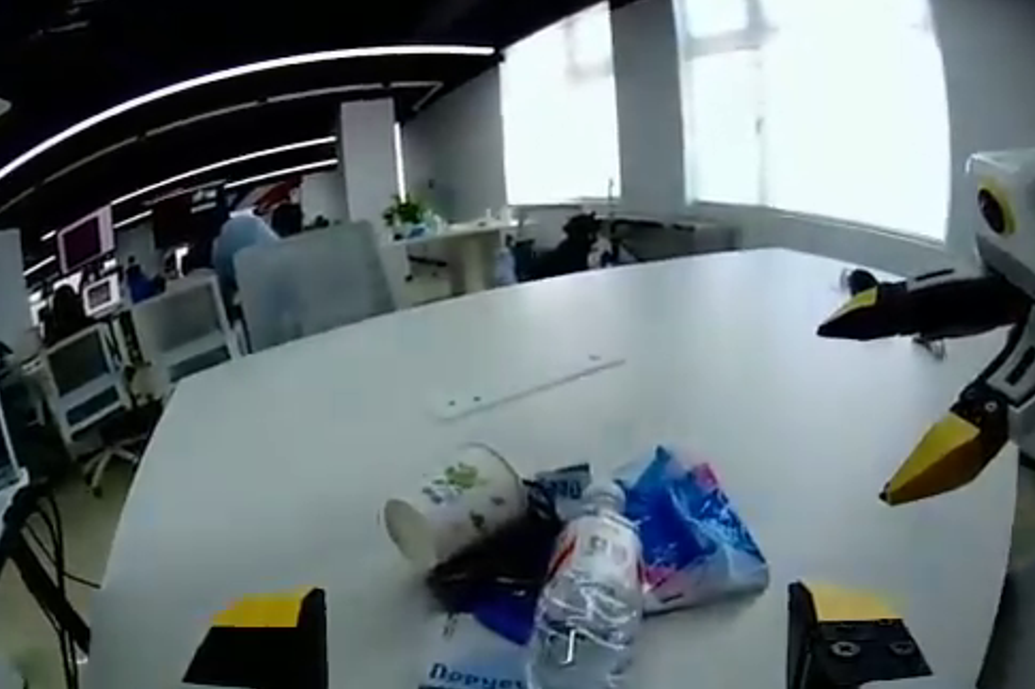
If you push the blue tissue pack toward the centre of the photo, on which side of it are you, right or left?
Right.
In a Ken Burns effect going from the blue tissue pack to the paper cup, does the view drift left or right?
Left.
If the gripper always grabs whichever remaining object is closest to the camera, would it grab the paper cup earlier than the white strip?
Yes.
Pulled directly away from the camera, would the white strip lead the way ahead of the paper cup?
Yes.
